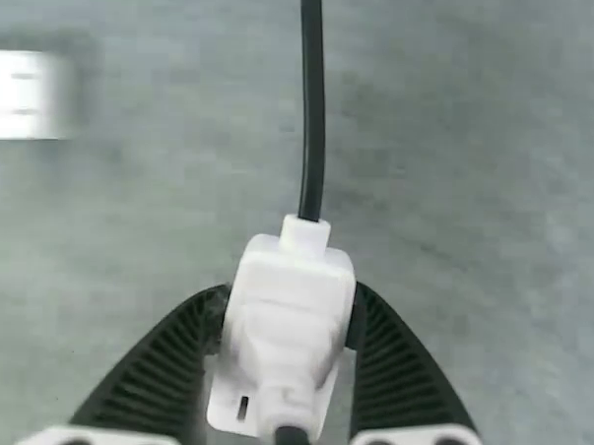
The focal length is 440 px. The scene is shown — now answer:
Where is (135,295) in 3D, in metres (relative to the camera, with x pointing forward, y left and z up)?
(0.196, 0.071, -0.032)

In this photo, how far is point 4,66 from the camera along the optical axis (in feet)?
0.596

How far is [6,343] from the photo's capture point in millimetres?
200

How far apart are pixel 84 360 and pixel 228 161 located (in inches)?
4.37

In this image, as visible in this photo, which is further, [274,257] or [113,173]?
[113,173]

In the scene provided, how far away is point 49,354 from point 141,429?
15.0 cm

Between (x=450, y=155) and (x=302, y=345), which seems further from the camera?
(x=450, y=155)

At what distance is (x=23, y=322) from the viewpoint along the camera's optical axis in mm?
198

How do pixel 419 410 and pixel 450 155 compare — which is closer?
pixel 419 410

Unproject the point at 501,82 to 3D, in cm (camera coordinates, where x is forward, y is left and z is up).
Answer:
(18.2, -8.4, 5.8)

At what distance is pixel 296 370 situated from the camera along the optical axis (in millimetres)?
105

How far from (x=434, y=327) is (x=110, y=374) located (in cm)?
14.9

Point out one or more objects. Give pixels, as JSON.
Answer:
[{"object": "white cord-end block", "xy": [286, 330]}]

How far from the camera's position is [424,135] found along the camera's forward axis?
0.185 m

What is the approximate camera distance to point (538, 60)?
18.2cm

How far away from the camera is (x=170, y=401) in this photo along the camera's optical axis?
0.087m

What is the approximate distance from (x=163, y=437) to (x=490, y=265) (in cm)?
16.1

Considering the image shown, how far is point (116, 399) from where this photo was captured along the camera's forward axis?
8.4 cm
